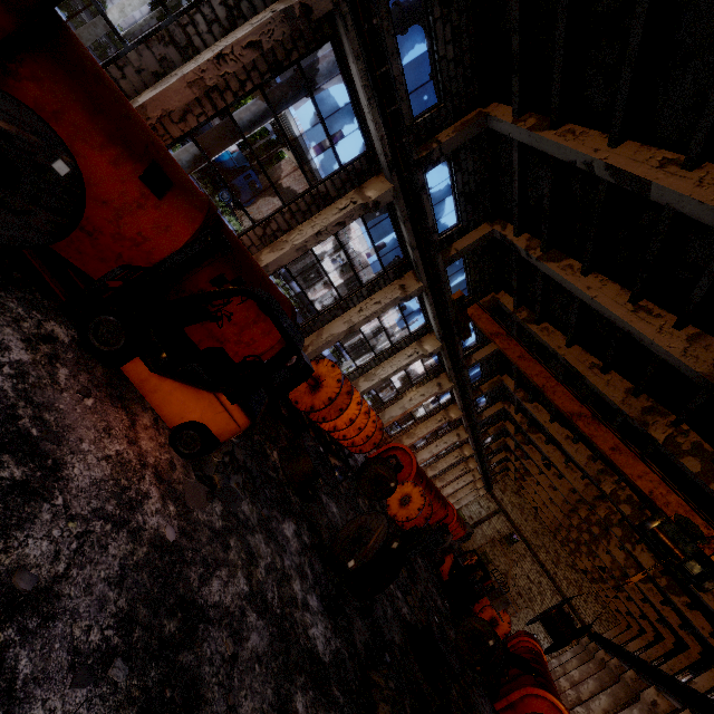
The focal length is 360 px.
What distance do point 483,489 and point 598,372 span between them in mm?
36497

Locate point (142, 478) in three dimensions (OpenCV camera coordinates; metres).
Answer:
(-2.61, 1.47, 4.33)

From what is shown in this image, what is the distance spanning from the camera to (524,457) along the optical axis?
33.8 meters

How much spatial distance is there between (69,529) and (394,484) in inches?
490

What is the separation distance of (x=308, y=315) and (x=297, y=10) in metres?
33.4

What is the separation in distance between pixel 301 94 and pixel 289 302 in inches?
235

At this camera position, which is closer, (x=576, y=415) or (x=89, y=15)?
(x=576, y=415)

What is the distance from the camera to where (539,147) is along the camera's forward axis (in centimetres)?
974

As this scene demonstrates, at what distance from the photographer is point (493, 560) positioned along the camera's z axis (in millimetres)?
42375

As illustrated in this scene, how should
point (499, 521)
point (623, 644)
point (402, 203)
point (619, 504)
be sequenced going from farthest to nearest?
point (499, 521) → point (623, 644) → point (619, 504) → point (402, 203)

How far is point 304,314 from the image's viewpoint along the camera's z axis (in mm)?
36188

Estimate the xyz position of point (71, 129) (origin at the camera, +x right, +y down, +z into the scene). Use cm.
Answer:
(-358, -285, 449)

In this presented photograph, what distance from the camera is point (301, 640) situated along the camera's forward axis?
5398 mm

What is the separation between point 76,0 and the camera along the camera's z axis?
22922 millimetres

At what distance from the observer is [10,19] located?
12.2ft

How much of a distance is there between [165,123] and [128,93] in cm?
80

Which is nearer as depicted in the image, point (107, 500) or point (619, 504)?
point (107, 500)

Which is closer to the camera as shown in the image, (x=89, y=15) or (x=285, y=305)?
(x=285, y=305)

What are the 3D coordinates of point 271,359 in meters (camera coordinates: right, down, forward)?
(-1.50, 0.05, 6.26)

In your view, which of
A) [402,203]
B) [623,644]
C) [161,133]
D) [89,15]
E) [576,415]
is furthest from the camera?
[623,644]

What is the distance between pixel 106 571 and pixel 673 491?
14.3 m

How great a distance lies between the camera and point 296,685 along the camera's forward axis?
475 cm

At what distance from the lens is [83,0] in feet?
80.9
